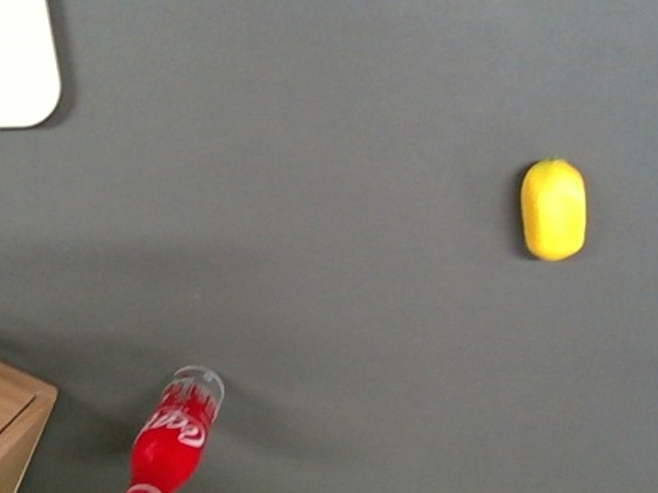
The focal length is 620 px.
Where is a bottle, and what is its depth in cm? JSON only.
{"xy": [171, 440], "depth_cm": 47.5}
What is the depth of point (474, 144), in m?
0.505
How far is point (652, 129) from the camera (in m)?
0.500
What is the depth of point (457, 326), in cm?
56.4
